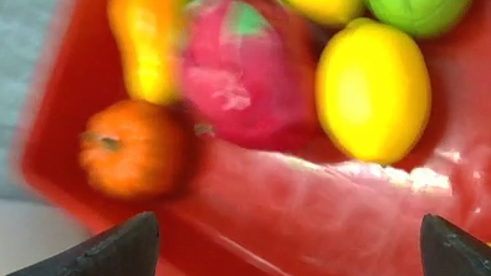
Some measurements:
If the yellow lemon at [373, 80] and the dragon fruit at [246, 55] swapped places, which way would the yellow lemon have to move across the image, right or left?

left

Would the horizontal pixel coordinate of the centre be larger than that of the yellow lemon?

no

